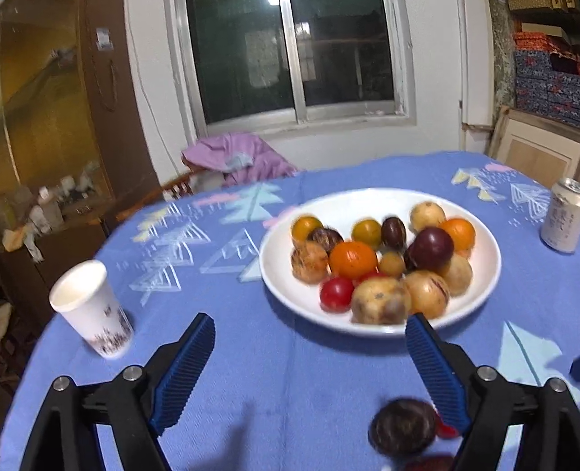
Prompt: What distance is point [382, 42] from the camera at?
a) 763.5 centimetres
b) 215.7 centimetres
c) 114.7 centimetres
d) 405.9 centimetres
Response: c

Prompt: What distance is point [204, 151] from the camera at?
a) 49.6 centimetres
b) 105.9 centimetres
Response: b

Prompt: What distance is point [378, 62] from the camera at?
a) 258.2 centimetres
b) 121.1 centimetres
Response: b

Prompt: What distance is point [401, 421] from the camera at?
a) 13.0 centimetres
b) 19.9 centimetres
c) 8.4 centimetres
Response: a

